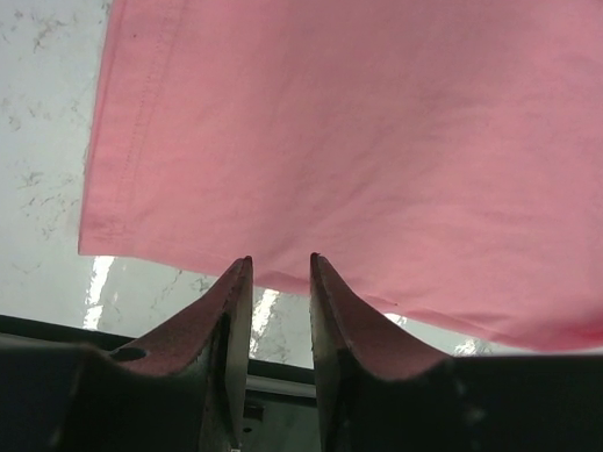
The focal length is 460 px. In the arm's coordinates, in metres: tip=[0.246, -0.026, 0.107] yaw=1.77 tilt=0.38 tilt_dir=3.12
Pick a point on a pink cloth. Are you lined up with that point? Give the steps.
Pink cloth: at (413, 106)
Spot straight below the gripper: (264, 153)
Offset right in the picture ≈ 0.074 m
Offset up in the picture ≈ 0.024 m
Picture right, in the arm's axes = (cos(yaw), sin(yaw)) = (cos(1.77), sin(1.77)) = (-0.198, 0.980)
Picture up, in the arm's axes = (-sin(yaw), cos(yaw)) = (-0.980, -0.198)
Move = offset right · picture right + offset up · picture up = 0.074 · (-0.198, 0.980) + 0.024 · (-0.980, -0.198) = (-0.038, 0.068) m
Goal = tip + move = (0.246, -0.026) + (-0.038, 0.068) = (0.208, 0.042) m
Length of the move = √((-0.038)² + 0.068²) = 0.078 m
Lined up (within 0.02 m)? 0.078 ≥ 0.02, so no
